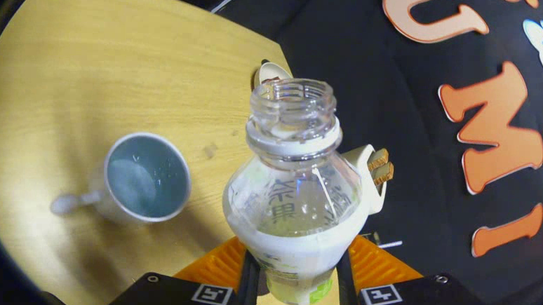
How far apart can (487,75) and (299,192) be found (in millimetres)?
715

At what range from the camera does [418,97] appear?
535 millimetres

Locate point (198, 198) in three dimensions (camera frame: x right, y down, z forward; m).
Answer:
(-0.110, 0.078, 0.325)

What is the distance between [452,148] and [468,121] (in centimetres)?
10.1

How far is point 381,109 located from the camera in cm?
60.5

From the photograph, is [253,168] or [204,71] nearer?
[253,168]

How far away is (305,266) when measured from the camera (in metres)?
0.092

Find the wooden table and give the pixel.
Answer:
[76,59]

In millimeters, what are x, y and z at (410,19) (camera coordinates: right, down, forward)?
(418, -474, 501)

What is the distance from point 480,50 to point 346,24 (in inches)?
18.02

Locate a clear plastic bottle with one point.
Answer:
(295,184)

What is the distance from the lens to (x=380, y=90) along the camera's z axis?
599 mm

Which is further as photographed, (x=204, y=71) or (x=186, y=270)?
(x=204, y=71)

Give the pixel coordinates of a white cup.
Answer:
(146, 178)

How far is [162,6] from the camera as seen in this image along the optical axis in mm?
389

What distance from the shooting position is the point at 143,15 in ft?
1.121

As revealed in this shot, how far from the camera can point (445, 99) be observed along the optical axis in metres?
0.487

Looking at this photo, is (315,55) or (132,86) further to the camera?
(315,55)

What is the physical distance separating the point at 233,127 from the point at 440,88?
56.1 cm

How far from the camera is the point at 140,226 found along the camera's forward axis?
0.248 meters
